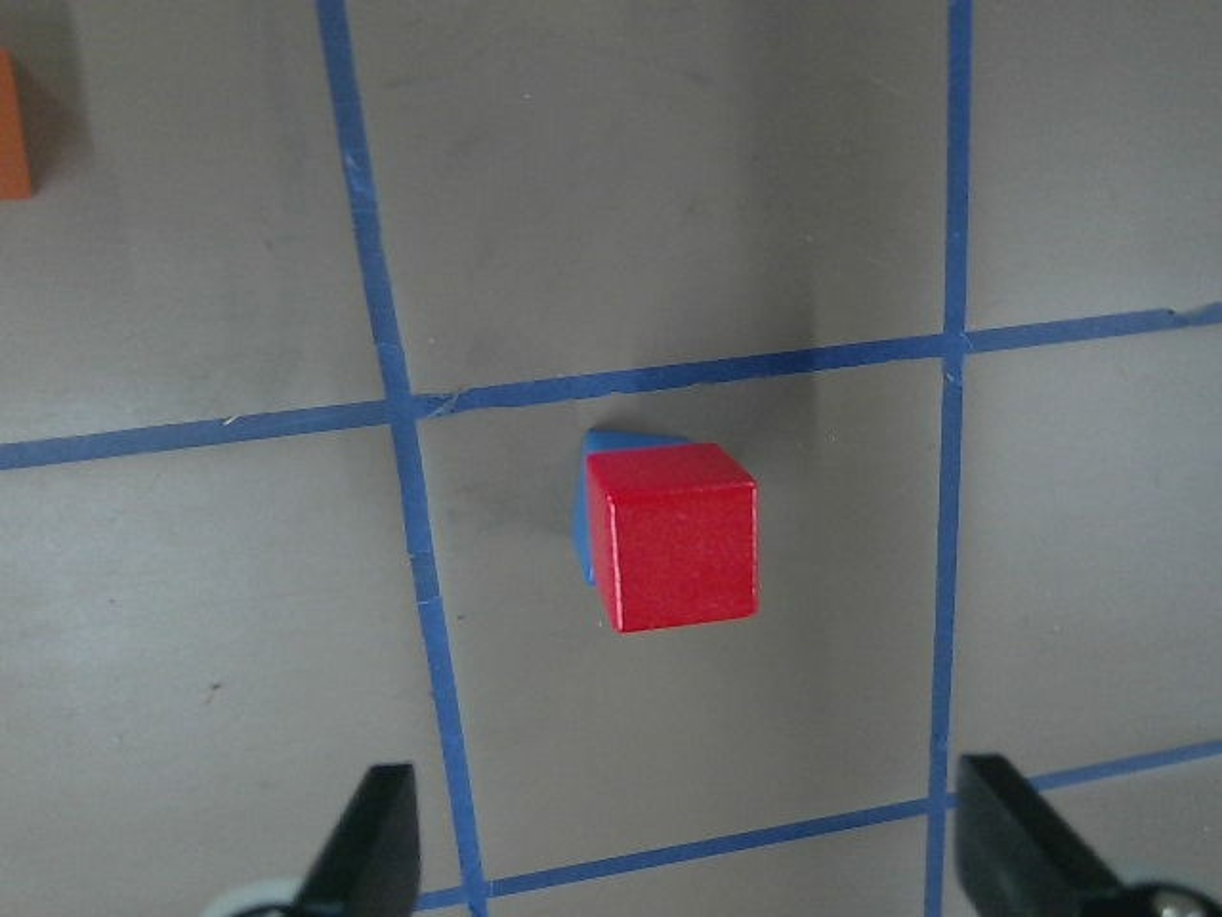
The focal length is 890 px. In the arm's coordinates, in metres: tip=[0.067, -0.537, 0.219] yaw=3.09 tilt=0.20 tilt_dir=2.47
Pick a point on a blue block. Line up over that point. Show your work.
Blue block: pixel (600, 440)
Spot straight below the gripper: (558, 482)
Error right in the image ≈ 0.017 m
Error up in the image ≈ 0.019 m
Image right, in the arm's axes = (cos(yaw), sin(yaw)) = (cos(3.09), sin(3.09)) = (-0.999, 0.052)
Image up, in the arm's axes = (-sin(yaw), cos(yaw)) = (-0.052, -0.999)
Move = error right × image right + error up × image up = 0.017 × (-0.999, 0.052) + 0.019 × (-0.052, -0.999) = (-0.018, -0.018) m
Goal = tip + move = (0.067, -0.537) + (-0.018, -0.018) = (0.049, -0.555) m
Distance to move = √((-0.018)² + (-0.018)²) = 0.025 m
Lined up before the move (within 0.02 m)? 0.025 ≥ 0.02, so no
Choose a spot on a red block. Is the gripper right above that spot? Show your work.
Red block: pixel (673, 507)
Spot straight below the gripper: (558, 482)
Error right in the image ≈ 0.027 m
Error up in the image ≈ 0.014 m, after correcting for the viewing angle (in raw pixels, the point is below the landing spot)
Image right, in the arm's axes = (cos(yaw), sin(yaw)) = (cos(3.09), sin(3.09)) = (-0.999, 0.052)
Image up, in the arm's axes = (-sin(yaw), cos(yaw)) = (-0.052, -0.999)
Move = error right × image right + error up × image up = 0.027 × (-0.999, 0.052) + 0.014 × (-0.052, -0.999) = (-0.028, -0.013) m
Goal = tip + move = (0.067, -0.537) + (-0.028, -0.013) = (0.039, -0.550) m
Distance to move = √((-0.028)² + (-0.013)²) = 0.031 m
Lined up (within 0.02 m)? 0.031 ≥ 0.02, so no
